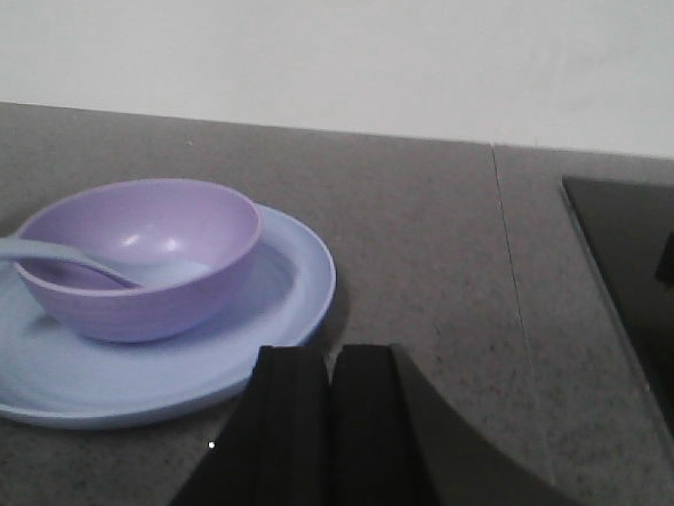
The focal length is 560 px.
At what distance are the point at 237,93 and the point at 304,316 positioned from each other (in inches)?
17.23

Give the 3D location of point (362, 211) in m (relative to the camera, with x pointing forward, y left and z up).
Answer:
(0.486, -0.022, 0.036)

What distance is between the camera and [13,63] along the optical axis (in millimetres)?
716

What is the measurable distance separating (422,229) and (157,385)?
0.252m

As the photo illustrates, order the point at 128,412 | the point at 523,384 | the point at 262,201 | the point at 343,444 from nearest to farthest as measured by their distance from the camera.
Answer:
the point at 343,444 → the point at 128,412 → the point at 523,384 → the point at 262,201

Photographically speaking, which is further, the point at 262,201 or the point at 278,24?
the point at 278,24

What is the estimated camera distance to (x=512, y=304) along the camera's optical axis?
37.1 centimetres

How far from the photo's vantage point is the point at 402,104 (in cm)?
65.1

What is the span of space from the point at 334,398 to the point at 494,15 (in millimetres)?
587

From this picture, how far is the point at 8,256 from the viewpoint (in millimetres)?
277

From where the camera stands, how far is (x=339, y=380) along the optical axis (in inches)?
4.00

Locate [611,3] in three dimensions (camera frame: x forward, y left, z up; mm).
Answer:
(566, -274, 249)

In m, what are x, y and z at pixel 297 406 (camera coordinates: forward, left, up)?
(0.090, 0.006, -0.024)

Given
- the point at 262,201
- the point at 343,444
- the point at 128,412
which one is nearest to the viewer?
the point at 343,444

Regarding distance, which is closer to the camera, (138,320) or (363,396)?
(363,396)

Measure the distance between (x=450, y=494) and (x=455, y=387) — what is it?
0.799ft

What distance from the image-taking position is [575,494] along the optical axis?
0.812ft

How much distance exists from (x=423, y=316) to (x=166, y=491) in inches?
7.08

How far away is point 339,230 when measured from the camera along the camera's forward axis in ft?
1.491

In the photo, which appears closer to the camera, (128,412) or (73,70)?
(128,412)

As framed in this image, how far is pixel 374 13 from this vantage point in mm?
609

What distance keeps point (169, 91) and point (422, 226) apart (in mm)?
403

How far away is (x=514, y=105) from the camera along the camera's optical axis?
63.0 cm
